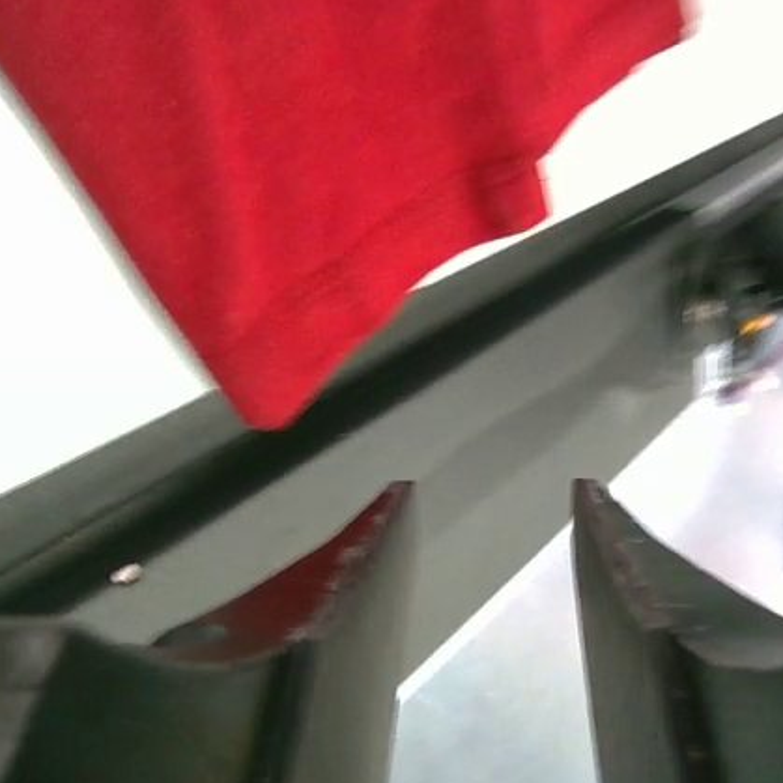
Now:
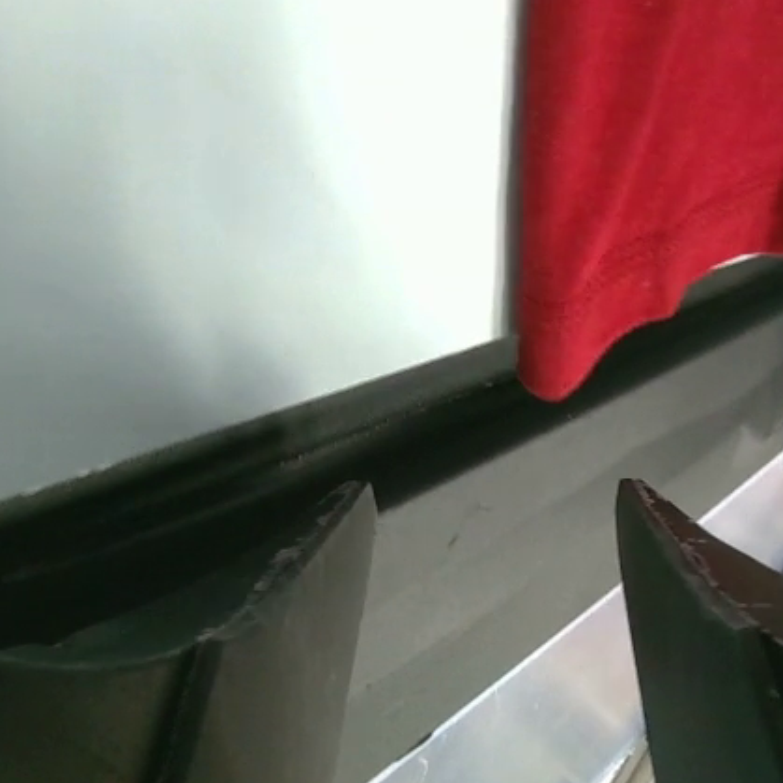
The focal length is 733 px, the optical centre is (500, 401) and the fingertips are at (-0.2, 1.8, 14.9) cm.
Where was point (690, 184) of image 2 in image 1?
[347, 214]
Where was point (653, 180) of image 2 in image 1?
[289, 226]
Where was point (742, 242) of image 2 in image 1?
[455, 241]
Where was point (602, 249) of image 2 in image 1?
[258, 297]
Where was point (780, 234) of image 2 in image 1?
[487, 224]
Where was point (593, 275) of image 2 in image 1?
[260, 320]
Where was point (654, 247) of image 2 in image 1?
[337, 275]
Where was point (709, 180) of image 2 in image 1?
[374, 203]
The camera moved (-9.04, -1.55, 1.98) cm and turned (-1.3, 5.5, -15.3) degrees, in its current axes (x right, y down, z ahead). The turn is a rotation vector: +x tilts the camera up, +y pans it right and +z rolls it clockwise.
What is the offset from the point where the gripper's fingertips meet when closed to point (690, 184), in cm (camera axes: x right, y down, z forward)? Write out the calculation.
Same point in image 1: (347, 214)
Lens distortion: small
Corrected for the turn = (347, 214) rotated by (1.3, -5.5, 15.3) degrees = (331, 148)
Parallax in x = 331 − 690 = -359 px
Pixels from centre = 331 − 500 = -169 px
Depth = (focal length × move right − pixels from centre × move ahead) ÷ parallax = (733 × (-9.04) − (-169) × 1.98) ÷ (-359) = (-6626.32 − (-334.62)) ÷ (-359) = -6291.7 ÷ (-359) = 17.5 cm
Right of the camera = (x − centre x) × depth ÷ focal length = (690 − 500) × 17.5 ÷ 733 = 4.5 cm
Down from the camera = (y − centre y) × depth ÷ focal length = (184 − 401) × 17.5 ÷ 733 = -5.2 cm
From the fingertips = (right, down, depth) − fingertips = (4.5, -5.2, 17.5) − (-0.2, 1.8, 14.9) = (4.7, -7.0, 2.6) cm
Between the fingers? no
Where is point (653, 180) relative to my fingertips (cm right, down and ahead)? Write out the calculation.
Same point in image 1: (289, 226)
Lens distortion: small
Corrected for the turn = (289, 226) rotated by (1.3, -5.5, 15.3) degrees = (268, 142)
Parallax in x = 268 − 653 = -385 px
Pixels from centre = 268 − 500 = -232 px
Depth = (focal length × move right − pixels from centre × move ahead) ÷ parallax = (733 × (-9.04) − (-232) × 1.98) ÷ (-385) = (-6626.32 − (-459.36)) ÷ (-385) = -6166.96 ÷ (-385) = 16.0 cm
Right of the camera = (x − centre x) × depth ÷ focal length = (653 − 500) × 16.0 ÷ 733 = 3.3 cm
Down from the camera = (y − centre y) × depth ÷ focal length = (180 − 401) × 16.0 ÷ 733 = -4.8 cm
From the fingertips = (right, down, depth) − fingertips = (3.3, -4.8, 16.0) − (-0.2, 1.8, 14.9) = (3.5, -6.6, 1.1) cm
Between the fingers? no
